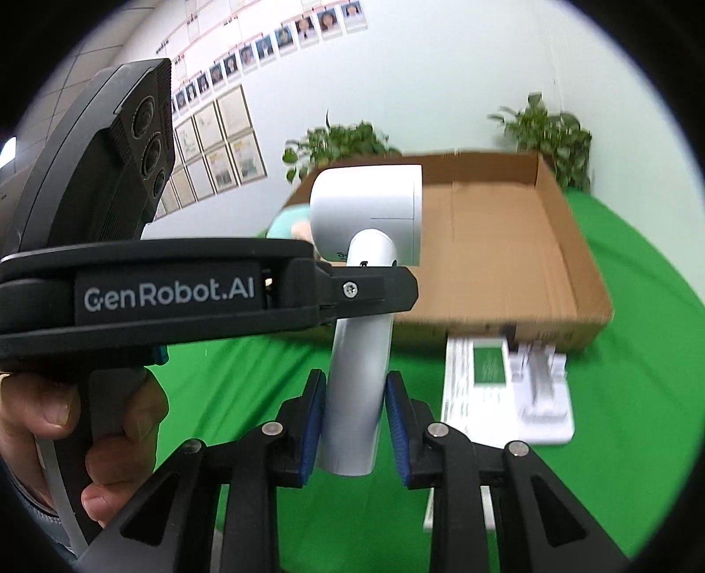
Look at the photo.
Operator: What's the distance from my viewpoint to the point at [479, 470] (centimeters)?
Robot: approximately 6.4 centimeters
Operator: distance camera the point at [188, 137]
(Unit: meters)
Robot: approximately 1.534 meters
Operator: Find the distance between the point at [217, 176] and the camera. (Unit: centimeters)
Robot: approximately 171.0 centimeters
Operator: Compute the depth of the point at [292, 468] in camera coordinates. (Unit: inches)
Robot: approximately 2.7 inches
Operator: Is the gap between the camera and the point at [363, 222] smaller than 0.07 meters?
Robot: no
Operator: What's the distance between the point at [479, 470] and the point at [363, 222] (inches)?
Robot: approximately 4.6 inches
